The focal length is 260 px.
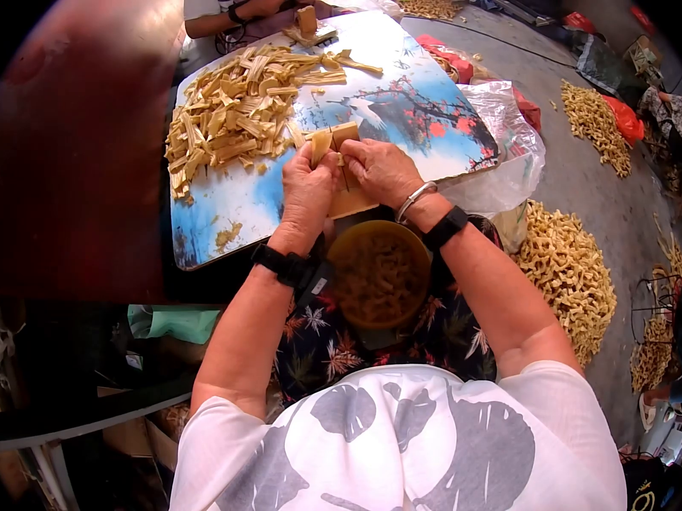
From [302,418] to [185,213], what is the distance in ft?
1.290

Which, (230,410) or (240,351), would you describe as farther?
(240,351)

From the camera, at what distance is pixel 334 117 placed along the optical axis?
41.0 cm

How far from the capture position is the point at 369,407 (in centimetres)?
23.5

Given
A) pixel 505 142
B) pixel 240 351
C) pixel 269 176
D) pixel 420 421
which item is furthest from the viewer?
pixel 505 142

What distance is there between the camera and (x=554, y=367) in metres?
0.165

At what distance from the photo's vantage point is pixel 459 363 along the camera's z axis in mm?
384

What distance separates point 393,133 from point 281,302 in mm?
310

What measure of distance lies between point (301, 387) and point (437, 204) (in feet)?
1.130

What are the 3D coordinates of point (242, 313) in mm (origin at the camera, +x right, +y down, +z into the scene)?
(-106, 61, 262)

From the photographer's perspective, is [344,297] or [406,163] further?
[344,297]

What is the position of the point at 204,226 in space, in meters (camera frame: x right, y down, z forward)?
(-0.231, -0.053, 0.404)

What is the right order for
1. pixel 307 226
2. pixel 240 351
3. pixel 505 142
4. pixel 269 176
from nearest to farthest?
pixel 240 351
pixel 307 226
pixel 269 176
pixel 505 142

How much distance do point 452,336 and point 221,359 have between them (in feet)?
1.184

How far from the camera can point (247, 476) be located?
0.503ft

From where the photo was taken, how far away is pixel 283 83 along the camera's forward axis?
1.408 feet

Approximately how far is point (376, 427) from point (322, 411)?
2.49 inches

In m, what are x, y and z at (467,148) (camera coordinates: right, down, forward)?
(0.207, -0.181, 0.374)

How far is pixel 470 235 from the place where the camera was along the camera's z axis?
267mm

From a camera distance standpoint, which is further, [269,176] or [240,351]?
[269,176]

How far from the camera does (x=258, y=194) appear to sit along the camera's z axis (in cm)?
40.0

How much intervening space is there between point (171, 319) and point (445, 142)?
2.354 feet

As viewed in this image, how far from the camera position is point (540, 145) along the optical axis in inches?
18.85
